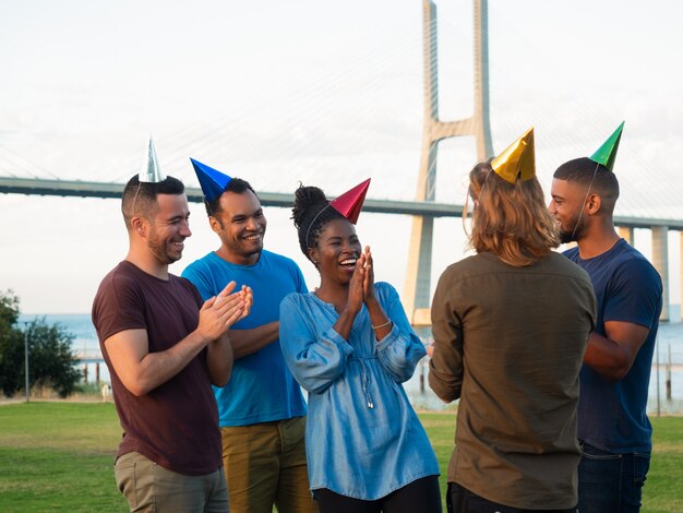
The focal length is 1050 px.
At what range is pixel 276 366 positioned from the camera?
3.57m

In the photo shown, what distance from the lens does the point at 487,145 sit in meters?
35.8

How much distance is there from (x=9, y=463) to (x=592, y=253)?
7.33 metres

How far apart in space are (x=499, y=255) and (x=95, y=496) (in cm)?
554

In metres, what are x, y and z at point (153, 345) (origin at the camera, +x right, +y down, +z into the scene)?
(-0.52, 0.25, 2.93)

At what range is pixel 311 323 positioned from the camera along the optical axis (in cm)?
303

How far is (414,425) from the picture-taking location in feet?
9.61

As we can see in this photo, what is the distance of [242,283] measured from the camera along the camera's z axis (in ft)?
11.9

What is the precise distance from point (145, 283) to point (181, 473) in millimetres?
537

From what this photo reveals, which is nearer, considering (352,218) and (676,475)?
(352,218)

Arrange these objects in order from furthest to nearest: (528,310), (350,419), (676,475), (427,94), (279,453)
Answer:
(427,94), (676,475), (279,453), (350,419), (528,310)

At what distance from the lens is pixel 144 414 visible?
290 cm

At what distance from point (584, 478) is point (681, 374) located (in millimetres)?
39091

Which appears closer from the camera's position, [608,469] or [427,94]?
[608,469]

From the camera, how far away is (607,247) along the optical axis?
3.13m

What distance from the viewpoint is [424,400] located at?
82.7ft

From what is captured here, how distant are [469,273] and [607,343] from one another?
0.63m

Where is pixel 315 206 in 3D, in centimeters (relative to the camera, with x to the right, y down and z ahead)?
(-8, -15, 323)

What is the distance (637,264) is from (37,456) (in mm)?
7904

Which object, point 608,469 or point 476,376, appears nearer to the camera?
point 476,376

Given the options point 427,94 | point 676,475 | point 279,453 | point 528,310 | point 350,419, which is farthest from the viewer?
point 427,94

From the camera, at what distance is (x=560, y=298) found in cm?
247

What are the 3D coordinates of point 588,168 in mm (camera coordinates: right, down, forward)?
(738, -262, 3145)
